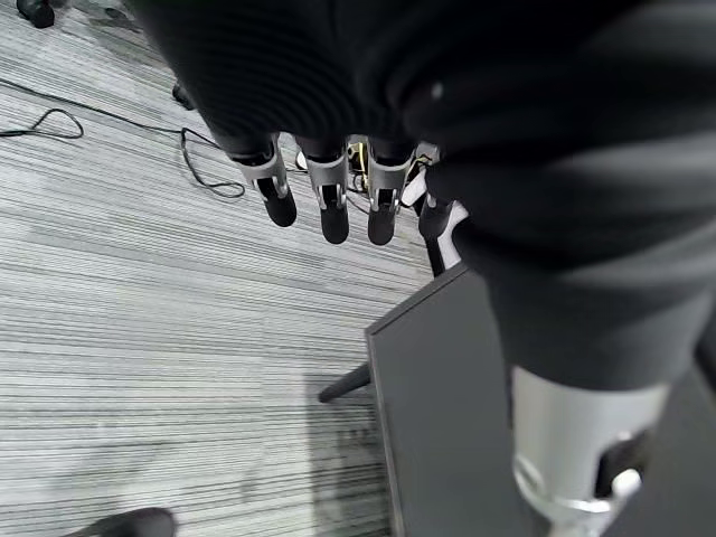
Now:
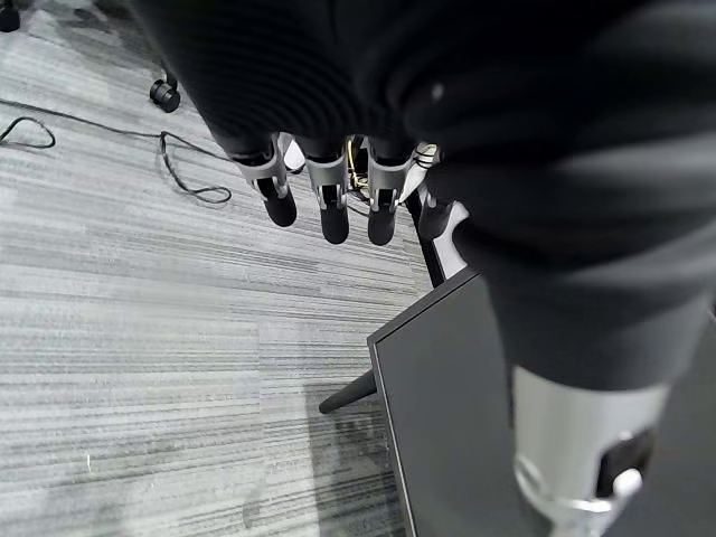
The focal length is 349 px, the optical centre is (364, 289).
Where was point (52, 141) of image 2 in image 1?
[80, 132]
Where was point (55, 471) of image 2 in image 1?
[69, 435]
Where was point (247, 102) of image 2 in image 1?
on the gripper
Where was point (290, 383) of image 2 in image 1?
[291, 371]
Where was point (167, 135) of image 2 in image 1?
[187, 132]
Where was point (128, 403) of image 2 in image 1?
[139, 378]
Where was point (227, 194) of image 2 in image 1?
[241, 189]
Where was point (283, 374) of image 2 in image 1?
[285, 362]
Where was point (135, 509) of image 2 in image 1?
[141, 476]
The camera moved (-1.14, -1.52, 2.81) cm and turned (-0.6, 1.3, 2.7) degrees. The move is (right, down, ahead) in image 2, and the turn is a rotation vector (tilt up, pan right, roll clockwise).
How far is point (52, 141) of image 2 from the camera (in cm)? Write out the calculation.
Same point in image 1: (80, 132)
Lens distortion: small
Without the rotation = (80, 132) rotated by (0.6, -1.3, -2.7) degrees = (58, 139)
Shift in x = 58 - 52 = 6 px, too small to triangulate
Depth ≈ 62.0 cm
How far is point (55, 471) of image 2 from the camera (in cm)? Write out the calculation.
Same point in image 1: (69, 435)
Lens distortion: small
Without the rotation = (69, 435) rotated by (0.6, -1.3, -2.7) degrees = (64, 448)
Shift in y = 448 - 471 = -23 px
Pixels from centre = 448 - 289 = 159 px
Depth = (focal length × move down - pixels from centre × move ahead) / shift = (349 × (-1.52) - 159 × 2.81) / (-23) = (-530.48 - 446.79) / (-23) = -977.27 / (-23) = 42.5 cm
